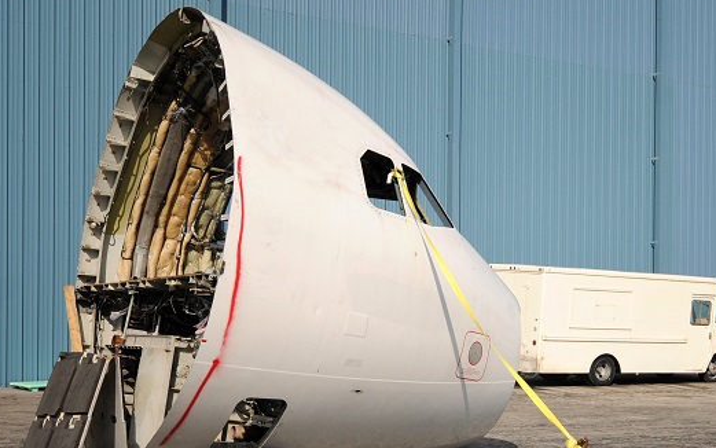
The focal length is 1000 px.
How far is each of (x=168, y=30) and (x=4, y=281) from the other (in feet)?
45.8

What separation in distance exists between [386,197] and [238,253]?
232 cm

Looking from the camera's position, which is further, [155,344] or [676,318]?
[676,318]

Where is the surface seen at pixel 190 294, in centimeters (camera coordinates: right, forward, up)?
(-173, 1026, -73)

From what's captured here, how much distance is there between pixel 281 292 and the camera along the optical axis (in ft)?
28.9

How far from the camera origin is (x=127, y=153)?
1132 centimetres

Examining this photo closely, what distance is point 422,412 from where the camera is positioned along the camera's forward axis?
403 inches

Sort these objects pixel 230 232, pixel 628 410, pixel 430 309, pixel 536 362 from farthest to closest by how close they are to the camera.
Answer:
1. pixel 536 362
2. pixel 628 410
3. pixel 430 309
4. pixel 230 232

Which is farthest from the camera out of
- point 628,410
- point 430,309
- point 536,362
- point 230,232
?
point 536,362

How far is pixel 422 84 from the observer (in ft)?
97.3

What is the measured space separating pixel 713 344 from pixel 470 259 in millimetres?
21102

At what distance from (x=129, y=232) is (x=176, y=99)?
1606mm

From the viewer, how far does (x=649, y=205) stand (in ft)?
113

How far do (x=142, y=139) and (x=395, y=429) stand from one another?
4382 mm

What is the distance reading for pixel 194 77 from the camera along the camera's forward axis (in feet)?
36.4

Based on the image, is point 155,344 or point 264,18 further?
point 264,18

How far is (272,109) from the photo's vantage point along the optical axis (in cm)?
940

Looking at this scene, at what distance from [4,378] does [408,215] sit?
50.8ft

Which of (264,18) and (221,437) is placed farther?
(264,18)

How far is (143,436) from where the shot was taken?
908cm

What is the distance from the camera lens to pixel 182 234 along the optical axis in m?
11.7

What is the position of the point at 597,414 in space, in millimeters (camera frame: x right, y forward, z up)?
(4591, 19225, -3656)

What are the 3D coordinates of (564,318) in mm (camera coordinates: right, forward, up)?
(5365, 26091, -2452)
